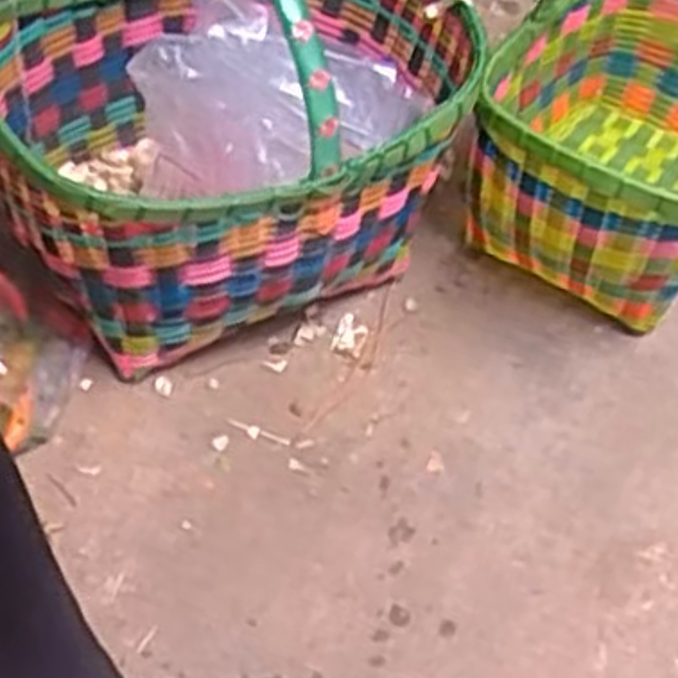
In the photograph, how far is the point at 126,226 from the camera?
790 millimetres

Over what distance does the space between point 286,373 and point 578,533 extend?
0.255 meters

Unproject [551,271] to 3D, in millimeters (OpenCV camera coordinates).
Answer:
(178, -57, 1024)

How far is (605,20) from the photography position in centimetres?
112.7

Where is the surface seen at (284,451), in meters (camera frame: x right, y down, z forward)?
(-0.043, 0.086, 0.930)

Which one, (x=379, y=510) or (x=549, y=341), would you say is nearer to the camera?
(x=379, y=510)

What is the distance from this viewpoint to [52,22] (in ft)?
3.063

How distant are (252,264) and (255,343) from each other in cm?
12.6

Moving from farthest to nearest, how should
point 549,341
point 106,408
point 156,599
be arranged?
point 549,341
point 106,408
point 156,599

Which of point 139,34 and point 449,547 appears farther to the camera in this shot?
point 139,34

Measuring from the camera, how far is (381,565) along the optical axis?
2.875 feet

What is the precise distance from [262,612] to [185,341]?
0.699 feet

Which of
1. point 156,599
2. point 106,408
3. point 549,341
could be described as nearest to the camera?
point 156,599

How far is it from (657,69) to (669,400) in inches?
13.63

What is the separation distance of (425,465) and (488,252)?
221mm

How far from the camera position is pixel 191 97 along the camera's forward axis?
34.40 inches

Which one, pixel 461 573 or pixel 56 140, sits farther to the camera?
pixel 56 140

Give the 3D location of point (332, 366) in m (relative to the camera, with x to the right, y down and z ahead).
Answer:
(-0.006, 0.022, 0.983)

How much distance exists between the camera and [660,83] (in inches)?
45.48

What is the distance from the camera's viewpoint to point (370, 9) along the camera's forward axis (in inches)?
40.83

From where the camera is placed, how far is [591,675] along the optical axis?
846 mm

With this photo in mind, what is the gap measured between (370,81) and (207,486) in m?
0.337

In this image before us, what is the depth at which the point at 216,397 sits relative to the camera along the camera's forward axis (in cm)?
94.8
